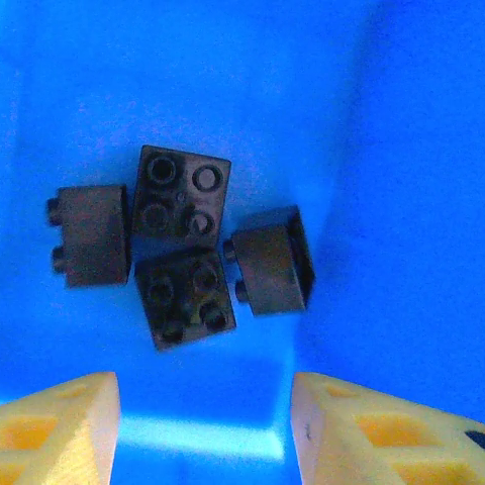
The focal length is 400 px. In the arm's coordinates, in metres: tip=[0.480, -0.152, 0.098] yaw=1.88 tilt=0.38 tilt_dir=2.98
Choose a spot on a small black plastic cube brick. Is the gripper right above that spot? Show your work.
Small black plastic cube brick: pixel (181, 285)
Where the gripper would land: (176, 321)
Offset right in the picture ≈ 0.002 m
Offset up in the picture ≈ 0.013 m
Picture right, in the arm's axes = (cos(yaw), sin(yaw)) = (cos(1.88), sin(1.88)) = (-0.304, 0.953)
Picture up, in the arm's axes = (-sin(yaw), cos(yaw)) = (-0.953, -0.304)
Move = offset right × picture right + offset up × picture up = 0.002 × (-0.304, 0.953) + 0.013 × (-0.953, -0.304) = (-0.013, -0.002) m
New position = tip + move = (0.480, -0.152) + (-0.013, -0.002) = (0.467, -0.154) m
Distance to move = √((-0.013)² + (-0.002)²) = 0.013 m
Lined up (within 0.02 m)? 0.013 < 0.02, so yes
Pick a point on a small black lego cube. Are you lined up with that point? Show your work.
Small black lego cube: pixel (181, 189)
Where the gripper would land: (176, 321)
Offset right in the picture ≈ 0.002 m
Offset up in the picture ≈ 0.049 m
Picture right, in the arm's axes = (cos(yaw), sin(yaw)) = (cos(1.88), sin(1.88)) = (-0.304, 0.953)
Picture up, in the arm's axes = (-sin(yaw), cos(yaw)) = (-0.953, -0.304)
Move = offset right × picture right + offset up × picture up = 0.002 × (-0.304, 0.953) + 0.049 × (-0.953, -0.304) = (-0.047, -0.013) m
New position = tip + move = (0.480, -0.152) + (-0.047, -0.013) = (0.433, -0.165) m
Distance to move = √((-0.047)² + (-0.013)²) = 0.049 m
Lined up (within 0.02 m)? 0.049 ≥ 0.02, so no
